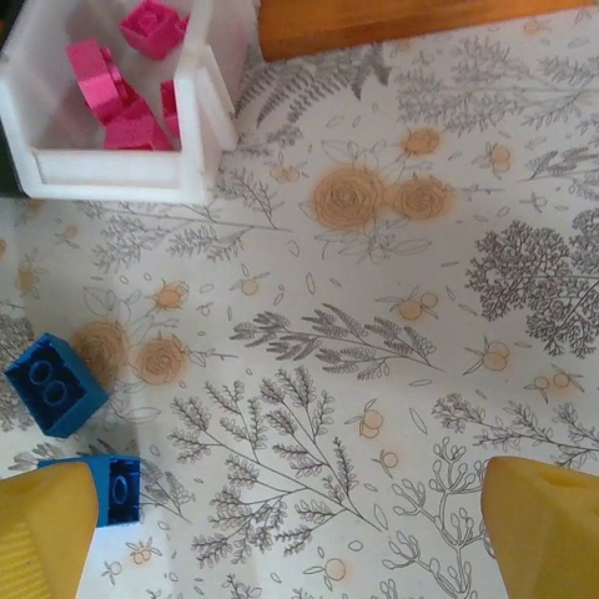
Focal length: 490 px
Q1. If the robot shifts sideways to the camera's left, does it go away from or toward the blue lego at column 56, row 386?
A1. toward

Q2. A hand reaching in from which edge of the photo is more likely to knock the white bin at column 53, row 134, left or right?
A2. left

